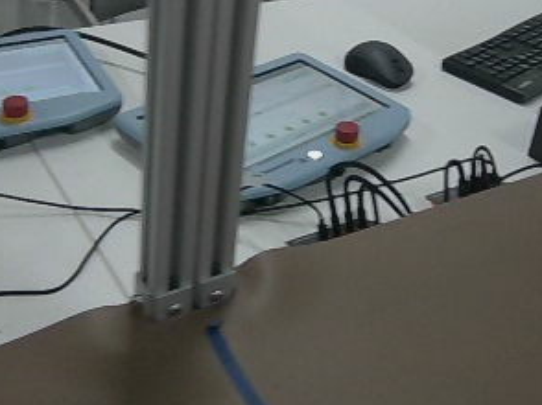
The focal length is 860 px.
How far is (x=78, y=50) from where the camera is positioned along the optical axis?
3.351 ft

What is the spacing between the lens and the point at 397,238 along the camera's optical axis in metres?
0.708

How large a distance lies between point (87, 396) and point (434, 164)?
0.511 meters

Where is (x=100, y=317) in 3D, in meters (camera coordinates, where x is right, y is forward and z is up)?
(-0.120, 0.630, -0.081)

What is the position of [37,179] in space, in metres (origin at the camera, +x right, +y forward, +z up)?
(-0.233, 0.883, 0.024)

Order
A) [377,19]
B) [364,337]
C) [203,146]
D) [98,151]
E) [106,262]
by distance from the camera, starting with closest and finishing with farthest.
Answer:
[203,146] → [364,337] → [106,262] → [98,151] → [377,19]

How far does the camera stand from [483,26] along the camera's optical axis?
4.055ft

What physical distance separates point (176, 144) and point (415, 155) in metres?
0.466

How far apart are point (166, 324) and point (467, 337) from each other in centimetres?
21.3

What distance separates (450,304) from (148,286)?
0.222m

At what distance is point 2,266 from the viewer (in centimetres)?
78.1

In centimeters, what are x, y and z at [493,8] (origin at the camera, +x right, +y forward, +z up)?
(34.6, 129.4, 30.3)

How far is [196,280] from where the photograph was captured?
1.997 ft

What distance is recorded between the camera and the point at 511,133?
99.7 centimetres

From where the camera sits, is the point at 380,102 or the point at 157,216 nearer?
the point at 157,216

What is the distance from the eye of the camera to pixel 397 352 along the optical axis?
59.6 centimetres

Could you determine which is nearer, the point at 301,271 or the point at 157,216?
the point at 157,216

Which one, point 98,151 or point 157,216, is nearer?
point 157,216

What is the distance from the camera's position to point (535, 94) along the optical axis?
1052mm

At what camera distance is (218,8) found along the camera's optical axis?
50.8cm

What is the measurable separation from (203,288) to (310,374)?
99 mm

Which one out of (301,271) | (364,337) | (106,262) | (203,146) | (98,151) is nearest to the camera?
(203,146)

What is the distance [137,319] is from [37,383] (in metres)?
0.085
